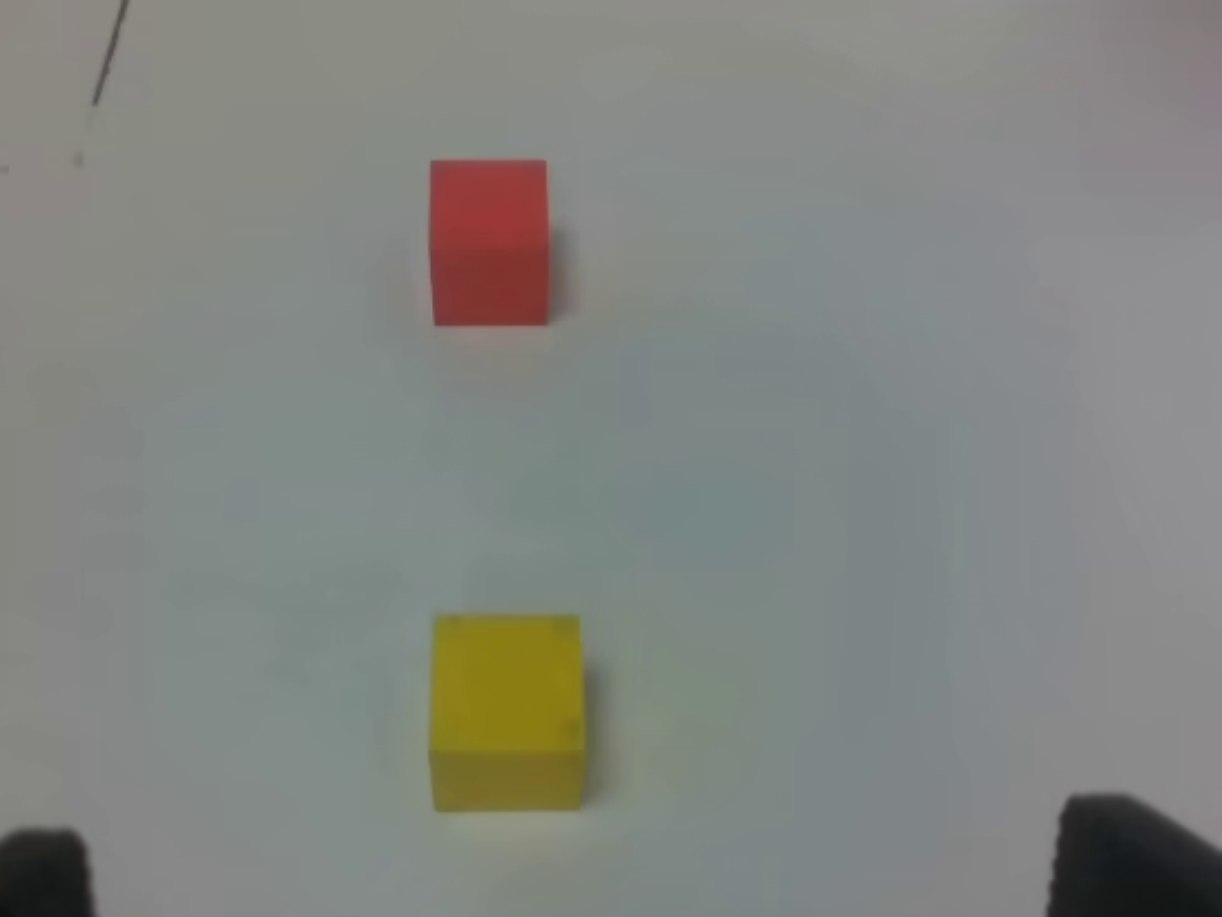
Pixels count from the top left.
Prompt: Depth to the yellow cube at (x=505, y=708), please. Use mm. Number only.
Response: 347

Prompt: Tell me the width of the red cube at (x=487, y=239) in the real world. Use mm. Number only.
Response: 39

Prompt: camera to the red cube at (x=487, y=239) distance pls
Use mm. Number only.
Response: 440

